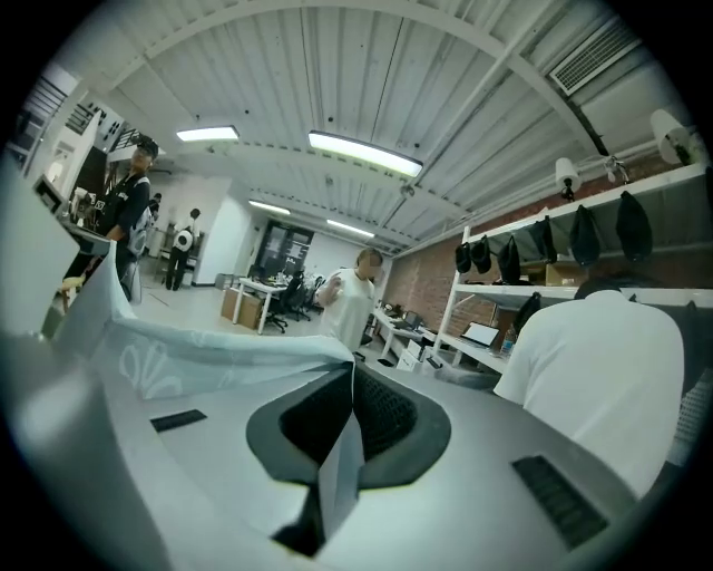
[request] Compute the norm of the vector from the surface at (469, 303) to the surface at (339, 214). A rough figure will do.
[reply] Roughly 3.5 meters.
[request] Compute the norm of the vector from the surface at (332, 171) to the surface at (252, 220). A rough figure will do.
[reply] Roughly 3.7 meters.
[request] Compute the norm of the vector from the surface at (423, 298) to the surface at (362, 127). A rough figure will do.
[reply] Roughly 2.8 meters.
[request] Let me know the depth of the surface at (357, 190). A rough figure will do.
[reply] Roughly 2.8 meters.
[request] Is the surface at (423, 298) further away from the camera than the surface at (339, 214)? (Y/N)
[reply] N.
